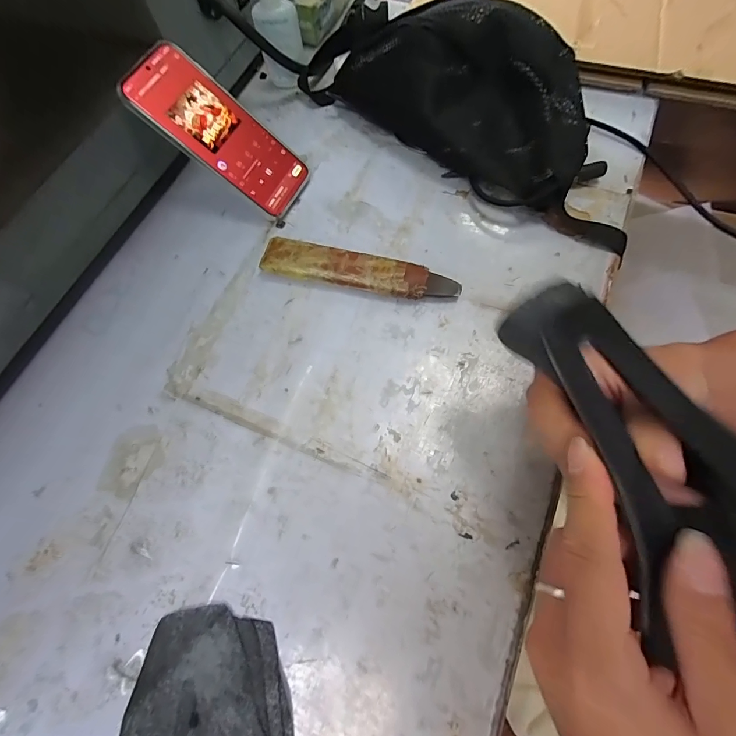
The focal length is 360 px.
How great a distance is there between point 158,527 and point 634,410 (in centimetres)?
32.8

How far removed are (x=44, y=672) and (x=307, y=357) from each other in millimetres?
291

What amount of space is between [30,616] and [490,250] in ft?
1.575

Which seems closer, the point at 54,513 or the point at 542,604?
the point at 542,604

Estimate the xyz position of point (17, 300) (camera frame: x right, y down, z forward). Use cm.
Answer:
(-29.4, -5.6, 30.1)

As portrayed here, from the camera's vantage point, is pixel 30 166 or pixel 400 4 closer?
pixel 30 166

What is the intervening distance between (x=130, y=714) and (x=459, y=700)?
21.7 centimetres

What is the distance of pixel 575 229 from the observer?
1.168 feet

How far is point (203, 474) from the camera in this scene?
0.295 meters

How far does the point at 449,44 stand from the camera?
1.057ft

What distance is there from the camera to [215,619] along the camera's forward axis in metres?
0.255

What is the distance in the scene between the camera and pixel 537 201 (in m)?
0.344

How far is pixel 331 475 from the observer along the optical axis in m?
0.290

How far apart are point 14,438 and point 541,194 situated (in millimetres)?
522

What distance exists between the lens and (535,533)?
26.8cm

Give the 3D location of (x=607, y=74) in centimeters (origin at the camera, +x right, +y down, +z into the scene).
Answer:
(26.9, -33.1, 40.4)

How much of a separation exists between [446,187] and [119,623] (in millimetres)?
476

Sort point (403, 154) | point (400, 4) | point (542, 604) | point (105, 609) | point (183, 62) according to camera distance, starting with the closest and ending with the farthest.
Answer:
point (542, 604)
point (105, 609)
point (183, 62)
point (403, 154)
point (400, 4)

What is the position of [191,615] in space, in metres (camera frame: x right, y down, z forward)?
(-0.126, 0.177, 0.257)

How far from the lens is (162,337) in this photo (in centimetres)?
34.1

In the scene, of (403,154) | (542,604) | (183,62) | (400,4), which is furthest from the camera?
(400,4)

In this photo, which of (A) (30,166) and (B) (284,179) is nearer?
(A) (30,166)

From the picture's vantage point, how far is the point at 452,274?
0.350 m
